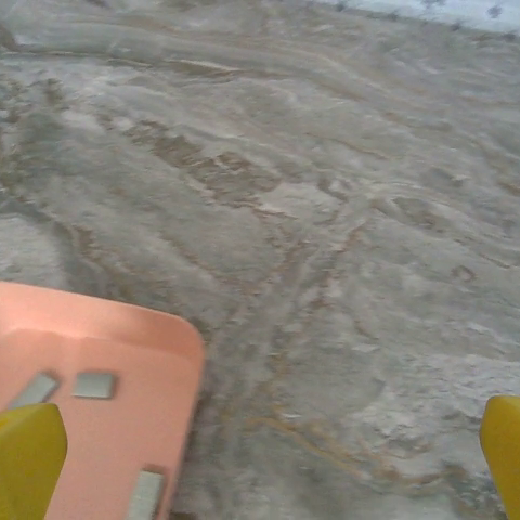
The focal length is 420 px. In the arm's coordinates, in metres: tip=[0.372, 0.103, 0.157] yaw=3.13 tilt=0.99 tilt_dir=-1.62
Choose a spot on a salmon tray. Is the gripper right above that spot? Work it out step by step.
Salmon tray: pixel (154, 341)
Where the gripper would land: (260, 473)
Gap right in the picture ≈ -0.058 m
Gap up in the picture ≈ 0.064 m
Picture right, in the arm's axes = (cos(yaw), sin(yaw)) = (cos(3.13), sin(3.13)) = (-1.000, 0.012)
Picture up, in the arm's axes = (-sin(yaw), cos(yaw)) = (-0.012, -1.000)
Move = gap right · picture right + gap up · picture up = -0.058 · (-1.000, 0.012) + 0.064 · (-0.012, -1.000) = (0.057, -0.065) m
New position = tip + move = (0.372, 0.103) + (0.057, -0.065) = (0.429, 0.038) m
Distance to move = √(0.057² + (-0.065)²) = 0.086 m
Lined up (within 0.02 m)? 0.086 ≥ 0.02, so no
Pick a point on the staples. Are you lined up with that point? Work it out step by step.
Staples: pixel (95, 384)
Where the gripper would land: (260, 473)
Gap right in the picture ≈ -0.089 m
Gap up in the picture ≈ 0.044 m
Picture right, in the arm's axes = (cos(yaw), sin(yaw)) = (cos(3.13), sin(3.13)) = (-1.000, 0.012)
Picture up, in the arm's axes = (-sin(yaw), cos(yaw)) = (-0.012, -1.000)
Move = gap right · picture right + gap up · picture up = -0.089 · (-1.000, 0.012) + 0.044 · (-0.012, -1.000) = (0.088, -0.045) m
New position = tip + move = (0.372, 0.103) + (0.088, -0.045) = (0.460, 0.058) m
Distance to move = √(0.088² + (-0.045)²) = 0.099 m
Lined up (within 0.02 m)? 0.099 ≥ 0.02, so no
